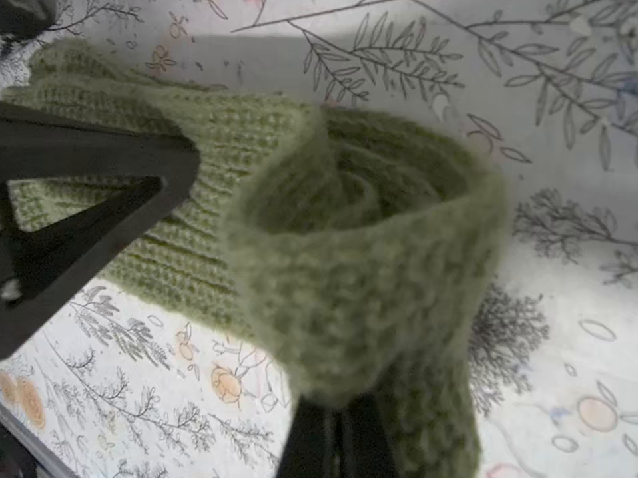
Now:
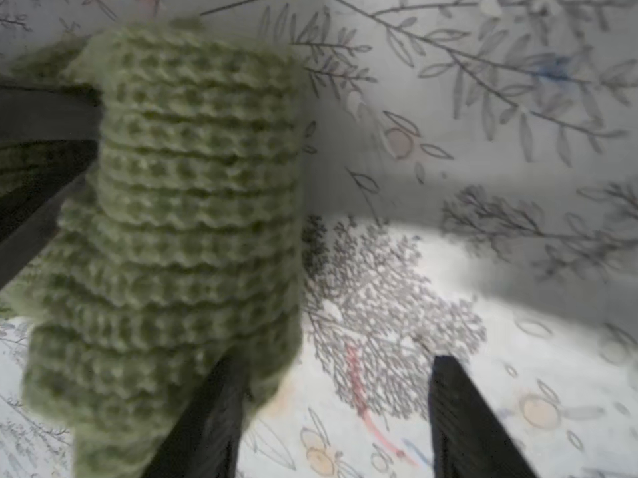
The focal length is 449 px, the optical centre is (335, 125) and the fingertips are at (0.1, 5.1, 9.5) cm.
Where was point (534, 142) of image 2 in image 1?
[612, 153]
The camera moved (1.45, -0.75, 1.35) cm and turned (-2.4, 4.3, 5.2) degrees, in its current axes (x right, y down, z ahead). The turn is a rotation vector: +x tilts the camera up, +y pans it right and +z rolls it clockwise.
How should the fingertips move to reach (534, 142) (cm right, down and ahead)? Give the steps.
Same point in image 1: (612, 153)
Lens distortion: small
Corrected for the turn = (612, 153) rotated by (2.4, -4.3, -5.2) degrees = (568, 111)
Parallax in x = 568 - 534 = 34 px
Pixels from centre = 568 - 335 = 233 px
Depth = (focal length × move right - pixels from centre × move ahead) / parallax = (449 × 1.45 - 233 × 1.35) / 34 = (651.05 - 314.55) / 34 = 336.5 / 34 = 9.9 cm
Right of the camera = (x - centre x) × depth / focal length = (534 - 335) × 9.9 / 449 = 4.4 cm
Down from the camera = (y - centre y) × depth / focal length = (142 - 125) × 9.9 / 449 = 0.4 cm
From the fingertips = (right, down, depth) - fingertips = (4.4, 0.4, 9.9) - (0.1, 5.1, 9.5) = (4.3, -4.7, 0.4) cm
Would closing now pinch that exact spot? no
